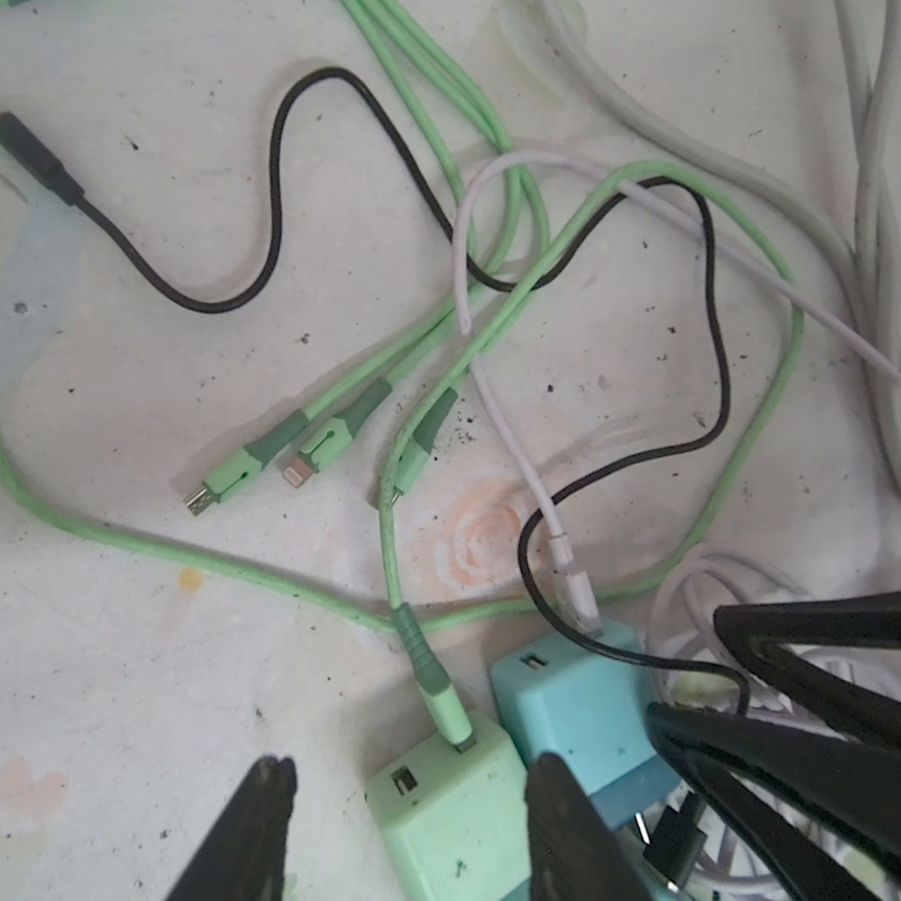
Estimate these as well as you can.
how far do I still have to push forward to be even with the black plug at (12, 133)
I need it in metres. 0.111 metres along the approach axis.
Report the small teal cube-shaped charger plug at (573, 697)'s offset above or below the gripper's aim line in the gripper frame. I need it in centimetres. The gripper's vertical error to the small teal cube-shaped charger plug at (573, 697), expressed in its own frame, is 4.6 centimetres down.
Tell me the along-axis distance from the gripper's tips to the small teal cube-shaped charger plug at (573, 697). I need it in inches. 2.3 inches in the pointing direction.
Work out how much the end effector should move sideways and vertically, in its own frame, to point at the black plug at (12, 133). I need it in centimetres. To line the gripper up with the black plug at (12, 133) in its own frame, it should move 9.6 centimetres to the left and 8.1 centimetres up.
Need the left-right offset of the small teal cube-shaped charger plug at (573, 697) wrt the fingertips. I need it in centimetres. From here, 4.5 centimetres to the right.
